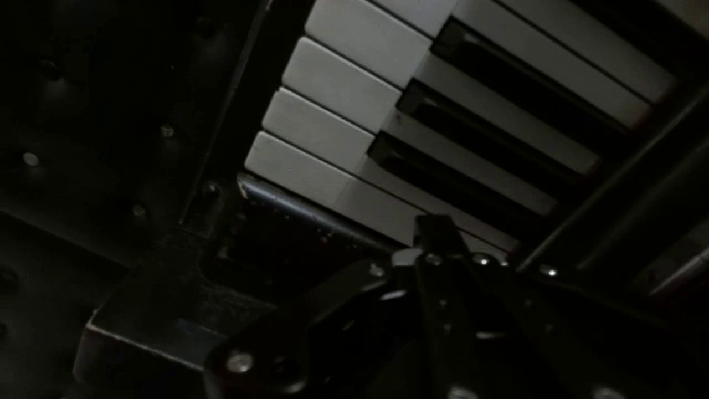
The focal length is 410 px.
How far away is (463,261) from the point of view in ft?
0.423

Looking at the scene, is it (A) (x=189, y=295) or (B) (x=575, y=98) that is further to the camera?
(A) (x=189, y=295)

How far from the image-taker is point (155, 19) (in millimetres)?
426

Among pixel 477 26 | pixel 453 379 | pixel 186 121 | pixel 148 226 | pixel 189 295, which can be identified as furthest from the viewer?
pixel 148 226

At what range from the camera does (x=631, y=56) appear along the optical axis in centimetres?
16.4

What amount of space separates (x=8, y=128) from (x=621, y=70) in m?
0.634

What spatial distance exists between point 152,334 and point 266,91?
123 millimetres

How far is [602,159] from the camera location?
186 mm

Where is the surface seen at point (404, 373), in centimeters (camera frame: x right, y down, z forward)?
(1.0, 3.6, 8.5)

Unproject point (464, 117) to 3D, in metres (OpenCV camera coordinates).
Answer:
(0.045, -0.036, 0.172)

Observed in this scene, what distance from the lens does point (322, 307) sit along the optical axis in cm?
10.3

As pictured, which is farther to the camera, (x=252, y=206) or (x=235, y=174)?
(x=235, y=174)

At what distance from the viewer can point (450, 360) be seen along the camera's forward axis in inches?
3.04

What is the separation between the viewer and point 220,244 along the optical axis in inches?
8.27

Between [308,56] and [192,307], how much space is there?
0.135 meters

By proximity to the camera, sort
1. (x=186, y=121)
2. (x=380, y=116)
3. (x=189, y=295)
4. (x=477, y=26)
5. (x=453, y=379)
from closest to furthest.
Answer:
1. (x=453, y=379)
2. (x=477, y=26)
3. (x=380, y=116)
4. (x=189, y=295)
5. (x=186, y=121)

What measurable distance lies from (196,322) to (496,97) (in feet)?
0.573

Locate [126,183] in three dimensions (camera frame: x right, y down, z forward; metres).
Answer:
(-0.300, -0.023, 0.529)

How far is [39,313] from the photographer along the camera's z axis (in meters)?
0.665

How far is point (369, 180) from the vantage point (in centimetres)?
19.7

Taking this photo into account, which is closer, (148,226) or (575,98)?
(575,98)

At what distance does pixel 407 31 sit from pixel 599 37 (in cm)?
7.5

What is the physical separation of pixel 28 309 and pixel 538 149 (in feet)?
2.641
